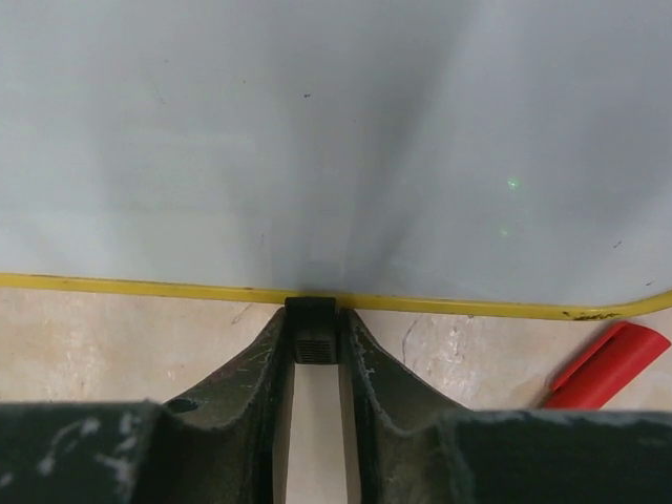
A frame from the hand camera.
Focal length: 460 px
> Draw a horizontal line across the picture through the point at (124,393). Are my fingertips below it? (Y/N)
N.
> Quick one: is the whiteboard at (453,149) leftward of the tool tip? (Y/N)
N
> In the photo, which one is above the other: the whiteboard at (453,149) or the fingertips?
The whiteboard at (453,149) appears above the fingertips in the photo.
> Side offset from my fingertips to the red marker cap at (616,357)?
For the red marker cap at (616,357): 9.3 cm to the right.
